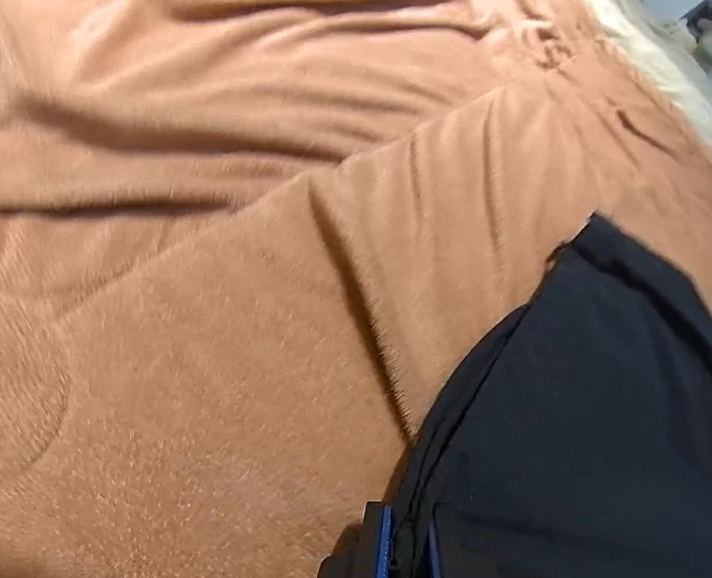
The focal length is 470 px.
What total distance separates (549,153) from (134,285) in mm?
249

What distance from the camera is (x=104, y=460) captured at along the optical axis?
9.6 centimetres

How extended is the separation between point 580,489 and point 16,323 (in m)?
0.186

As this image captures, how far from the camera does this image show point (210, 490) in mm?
104

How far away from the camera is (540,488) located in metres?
0.131

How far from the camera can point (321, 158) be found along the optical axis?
0.611 ft

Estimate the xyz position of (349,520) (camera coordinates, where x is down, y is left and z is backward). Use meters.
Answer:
(0.062, 0.003, -0.114)

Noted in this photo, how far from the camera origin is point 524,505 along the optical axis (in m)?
0.126

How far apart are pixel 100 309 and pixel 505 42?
1.176 feet

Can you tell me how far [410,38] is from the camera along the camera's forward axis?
0.270 meters

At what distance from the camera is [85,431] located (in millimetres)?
98

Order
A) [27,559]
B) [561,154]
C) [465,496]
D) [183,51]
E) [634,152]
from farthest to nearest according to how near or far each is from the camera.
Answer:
1. [634,152]
2. [561,154]
3. [183,51]
4. [465,496]
5. [27,559]

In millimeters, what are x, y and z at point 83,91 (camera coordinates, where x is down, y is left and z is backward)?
(-79, 101, -140)

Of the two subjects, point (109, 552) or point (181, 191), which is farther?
point (181, 191)

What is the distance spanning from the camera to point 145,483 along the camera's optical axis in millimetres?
98

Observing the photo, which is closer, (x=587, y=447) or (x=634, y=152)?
(x=587, y=447)

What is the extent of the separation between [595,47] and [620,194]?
0.390 m

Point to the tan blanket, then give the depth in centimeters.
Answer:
[158,355], 11.7 centimeters
